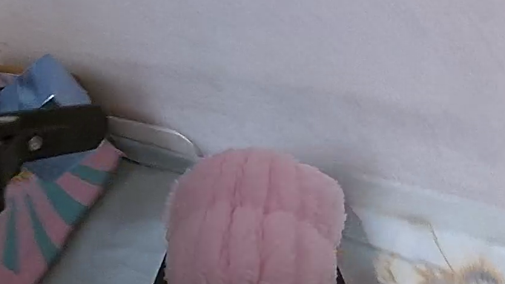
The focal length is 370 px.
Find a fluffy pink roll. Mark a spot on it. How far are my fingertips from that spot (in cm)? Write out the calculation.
Where the fingertips would meet: at (246, 263), depth ≈ 12.9 cm
Fluffy pink roll: at (254, 221), depth ≈ 9.6 cm
Forward = object depth - fingertip depth = 9.6 - 12.9 = -3.3 cm
Right of the fingertips ≈ 0.2 cm
Down from the fingertips ≈ -2.1 cm
Total distance = √(forward² + right² + down²) = √((-3.3)² + 0.2² + (-2.1)²) = 3.9 cm
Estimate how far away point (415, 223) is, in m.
0.271
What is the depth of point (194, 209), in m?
0.101
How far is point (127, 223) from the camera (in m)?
0.310
